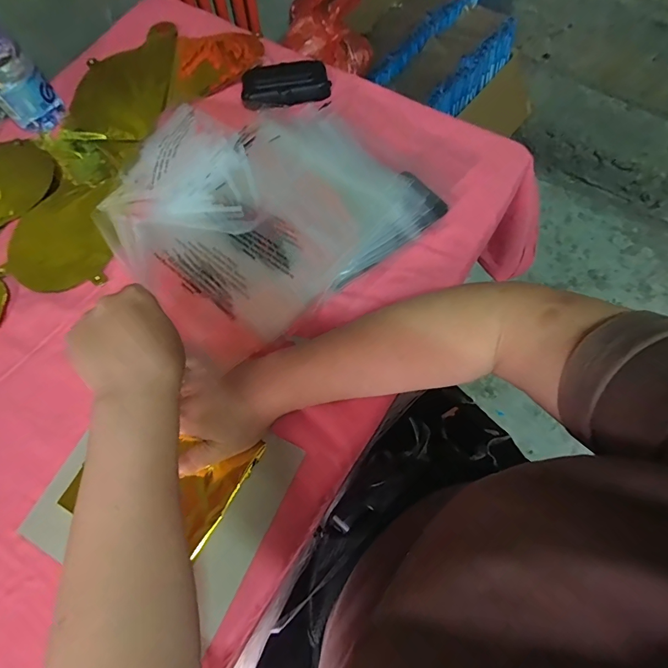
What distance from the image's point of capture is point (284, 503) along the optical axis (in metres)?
0.312

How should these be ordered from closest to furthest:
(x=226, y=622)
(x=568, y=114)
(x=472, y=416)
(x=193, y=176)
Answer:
(x=226, y=622), (x=193, y=176), (x=472, y=416), (x=568, y=114)

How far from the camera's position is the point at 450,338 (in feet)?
0.985

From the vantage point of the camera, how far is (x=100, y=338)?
274 mm

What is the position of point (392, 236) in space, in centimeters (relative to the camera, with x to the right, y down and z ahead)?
(6.0, -10.0, 40.4)

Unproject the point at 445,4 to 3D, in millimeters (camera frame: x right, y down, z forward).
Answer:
(295, -868, 1034)

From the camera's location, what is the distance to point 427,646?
0.202 m

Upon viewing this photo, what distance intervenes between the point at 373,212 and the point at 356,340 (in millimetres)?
162

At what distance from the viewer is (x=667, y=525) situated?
17.3 centimetres

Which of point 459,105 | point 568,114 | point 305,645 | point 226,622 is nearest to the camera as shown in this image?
point 226,622

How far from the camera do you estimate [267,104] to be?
482 mm

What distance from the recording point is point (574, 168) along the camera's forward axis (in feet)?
4.288

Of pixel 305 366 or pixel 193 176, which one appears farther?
pixel 193 176

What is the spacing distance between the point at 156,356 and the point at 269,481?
0.438ft

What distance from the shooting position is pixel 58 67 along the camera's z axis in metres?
0.518

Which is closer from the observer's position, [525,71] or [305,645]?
[305,645]

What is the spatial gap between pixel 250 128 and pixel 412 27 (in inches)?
33.06

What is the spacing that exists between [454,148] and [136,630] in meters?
0.495

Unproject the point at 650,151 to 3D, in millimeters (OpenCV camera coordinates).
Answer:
(945, -547, 1174)

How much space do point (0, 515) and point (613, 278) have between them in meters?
1.471

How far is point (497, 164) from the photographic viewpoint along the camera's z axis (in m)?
0.432

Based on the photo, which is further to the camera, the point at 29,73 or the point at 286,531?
the point at 29,73

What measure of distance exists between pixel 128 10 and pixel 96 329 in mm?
560
